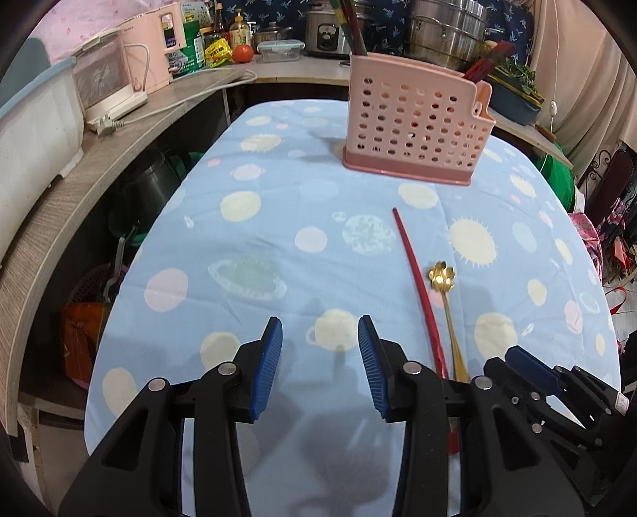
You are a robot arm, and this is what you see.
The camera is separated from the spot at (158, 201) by 0.453 m.
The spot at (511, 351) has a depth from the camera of 0.133 m.
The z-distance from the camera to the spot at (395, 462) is 0.119 m.
